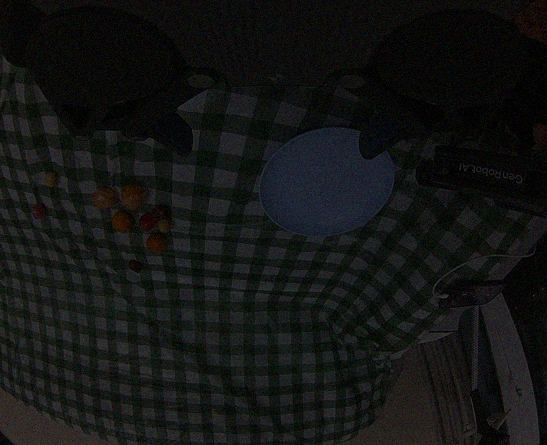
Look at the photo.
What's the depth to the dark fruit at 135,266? Depth: 0.473 m.
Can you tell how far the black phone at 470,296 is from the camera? The black phone at 470,296 sits about 0.351 m away.
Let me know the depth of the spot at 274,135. 0.315 m from the camera.
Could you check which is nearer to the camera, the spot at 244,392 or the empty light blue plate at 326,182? That would be the empty light blue plate at 326,182.
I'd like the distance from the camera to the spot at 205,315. 0.577 m or so.
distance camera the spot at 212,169 0.346 m, roughly.
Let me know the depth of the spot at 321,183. Roughly 0.373 m.
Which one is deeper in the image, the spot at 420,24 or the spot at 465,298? That would be the spot at 465,298.
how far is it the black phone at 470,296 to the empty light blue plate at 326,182 About 0.346 m, straight-line.
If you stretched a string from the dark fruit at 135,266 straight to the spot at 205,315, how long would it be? Just about 0.212 m.
